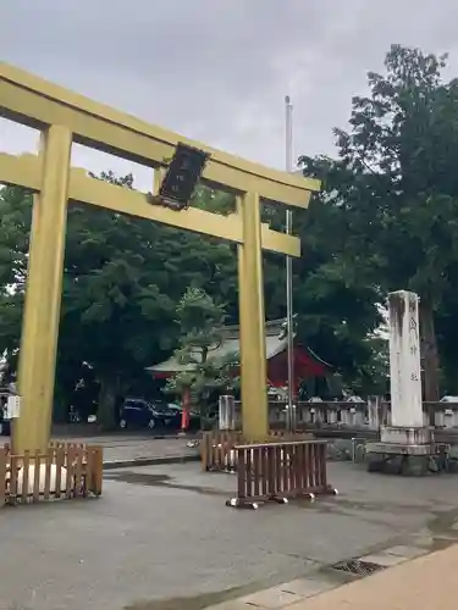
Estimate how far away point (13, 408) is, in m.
10.82
